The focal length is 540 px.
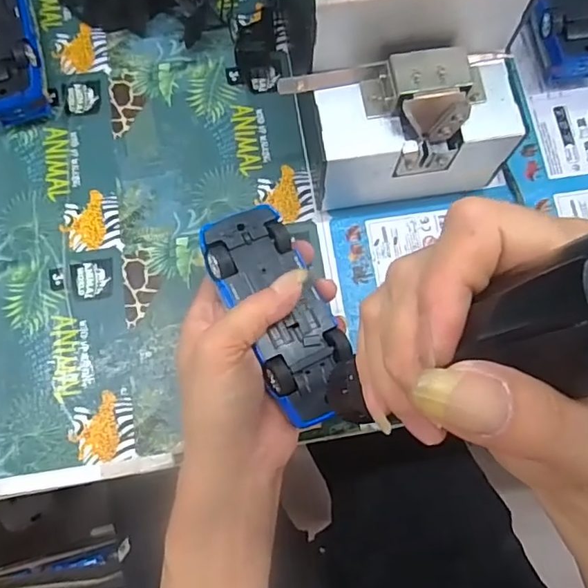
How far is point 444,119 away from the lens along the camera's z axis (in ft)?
1.03

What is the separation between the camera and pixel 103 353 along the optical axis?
368 mm

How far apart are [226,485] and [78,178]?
25.0cm

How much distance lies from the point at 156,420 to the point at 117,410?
0.088 ft

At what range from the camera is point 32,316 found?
37.3 centimetres

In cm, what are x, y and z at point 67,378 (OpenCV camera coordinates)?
(-15.2, 5.6, 36.4)

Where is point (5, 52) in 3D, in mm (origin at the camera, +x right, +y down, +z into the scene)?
(-203, -170, 379)

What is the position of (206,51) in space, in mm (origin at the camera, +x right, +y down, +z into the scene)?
(-70, -192, 426)

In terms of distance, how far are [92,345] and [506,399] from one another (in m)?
0.30

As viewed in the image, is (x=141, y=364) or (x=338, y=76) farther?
(x=141, y=364)

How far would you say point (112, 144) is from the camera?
40.6cm

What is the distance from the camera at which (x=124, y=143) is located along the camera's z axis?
1.333 ft

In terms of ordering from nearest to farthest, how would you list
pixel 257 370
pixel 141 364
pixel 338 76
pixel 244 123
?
pixel 257 370
pixel 338 76
pixel 141 364
pixel 244 123

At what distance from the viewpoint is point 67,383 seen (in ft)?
1.19

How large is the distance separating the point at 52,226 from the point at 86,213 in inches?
1.01

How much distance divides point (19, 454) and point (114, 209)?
0.581 feet

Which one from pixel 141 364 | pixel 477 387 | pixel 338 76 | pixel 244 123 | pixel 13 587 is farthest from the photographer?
pixel 13 587

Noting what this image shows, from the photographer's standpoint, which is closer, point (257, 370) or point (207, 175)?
point (257, 370)

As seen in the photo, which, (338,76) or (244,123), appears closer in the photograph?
(338,76)

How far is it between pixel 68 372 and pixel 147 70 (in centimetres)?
23.7

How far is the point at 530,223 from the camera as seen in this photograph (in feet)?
0.50

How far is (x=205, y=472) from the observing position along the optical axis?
286mm

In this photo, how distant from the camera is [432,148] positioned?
328mm
